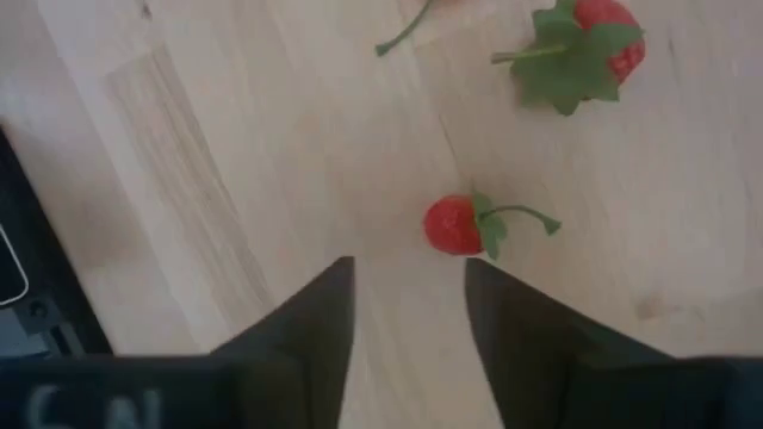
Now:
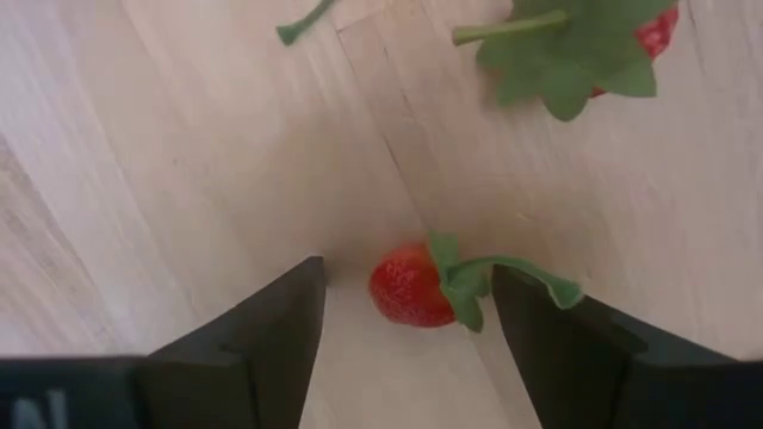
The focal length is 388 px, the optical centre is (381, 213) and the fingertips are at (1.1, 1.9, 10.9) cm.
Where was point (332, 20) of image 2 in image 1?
[412, 41]
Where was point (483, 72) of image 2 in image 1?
[514, 81]
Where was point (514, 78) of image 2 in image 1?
[534, 86]
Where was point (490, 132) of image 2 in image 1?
[517, 123]
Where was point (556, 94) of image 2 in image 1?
[560, 98]
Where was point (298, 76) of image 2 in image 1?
[385, 79]
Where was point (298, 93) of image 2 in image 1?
[384, 90]
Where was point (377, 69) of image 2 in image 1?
[440, 76]
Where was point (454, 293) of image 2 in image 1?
[483, 230]
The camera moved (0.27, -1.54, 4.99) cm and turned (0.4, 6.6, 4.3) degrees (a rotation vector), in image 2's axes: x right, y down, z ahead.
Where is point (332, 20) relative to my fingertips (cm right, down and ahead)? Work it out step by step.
In image 1: (412, 41)
Lens distortion: small
Without the rotation = (412, 41) rotated by (-0.4, -6.6, -4.3) degrees = (354, 44)
Disparity in y = 44 - 20 = 24 px
Pixels from centre = 44 - 213 = -169 px
Depth = (focal length × move down - pixels from centre × move ahead) / disparity = (388 × (-1.54) - (-169) × 4.99) / 24 = (-597.52 - (-843.31)) / 24 = 245.79 / 24 = 10.2 cm
Right of the camera = (x - centre x) × depth / focal length = (332 - 381) × 10.2 / 388 = -1.3 cm
Down from the camera = (y - centre y) × depth / focal length = (20 - 213) × 10.2 / 388 = -5.1 cm
From the fingertips = (right, down, depth) - fingertips = (-1.3, -5.1, 10.2) - (1.1, 1.9, 10.9) = (-2.4, -7.0, -0.7) cm
Is that point where the fingertips would close? no
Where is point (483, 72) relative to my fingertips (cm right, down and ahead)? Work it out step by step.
In image 1: (514, 81)
Lens distortion: small
Without the rotation = (514, 81) rotated by (-0.4, -6.6, -4.3) degrees = (456, 80)
Disparity in x = 456 - 483 = -27 px
Pixels from centre = 456 - 381 = 75 px
Depth = (focal length × move right - pixels from centre × move ahead) / disparity = (388 × 0.27 - 75 × 4.99) / (-27) = (104.76 - 374.25) / (-27) = -269.49 / (-27) = 10.0 cm
Right of the camera = (x - centre x) × depth / focal length = (483 - 381) × 10.0 / 388 = 2.6 cm
Down from the camera = (y - centre y) × depth / focal length = (72 - 213) × 10.0 / 388 = -3.6 cm
From the fingertips = (right, down, depth) - fingertips = (2.6, -3.6, 10.0) - (1.1, 1.9, 10.9) = (1.5, -5.5, -0.9) cm
Is that point where the fingertips would close? no
